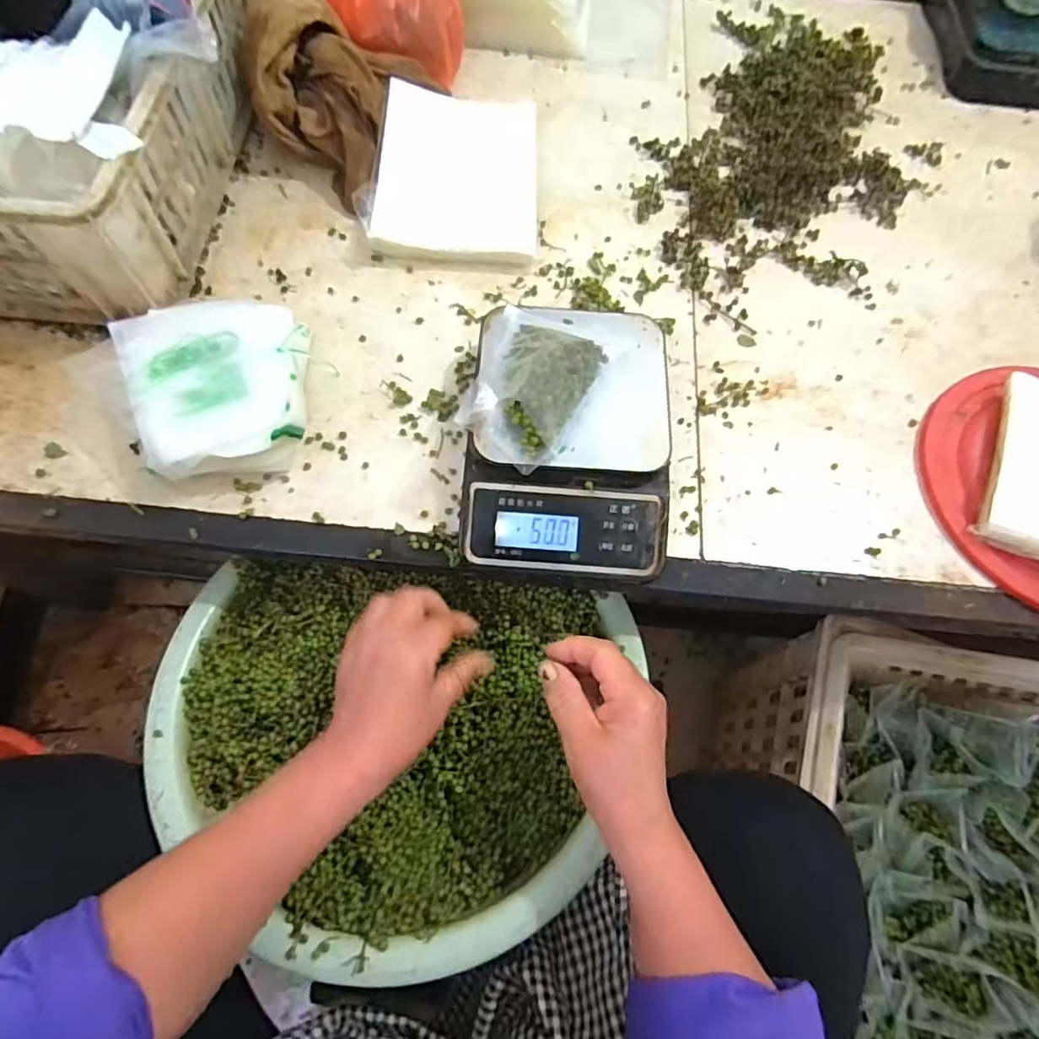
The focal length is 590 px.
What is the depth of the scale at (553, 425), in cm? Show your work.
Opposite edges: (566, 311), (566, 572)
Physical span ≈ 20.2 cm
Span in the image = 572 − 311 = 261 px
Depth = focal length × physical span ÷ span in the image = 590 × 20.2 ÷ 261 = 45.7 cm
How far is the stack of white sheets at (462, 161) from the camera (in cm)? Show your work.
Opposite edges: (452, 96), (452, 261)
Physical span ≈ 16.0 cm
Span in the image = 261 − 96 = 165 px
Depth = focal length × physical span ÷ span in the image = 590 × 16.0 ÷ 165 = 57.2 cm
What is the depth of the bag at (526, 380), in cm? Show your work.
Opposite edges: (546, 320), (484, 457)
Physical span ≈ 11.0 cm
Span in the image = √((546 − 484)² + (457 − 320)²) = 150 px
Depth = focal length × physical span ÷ span in the image = 590 × 11.0 ÷ 150 = 43.3 cm
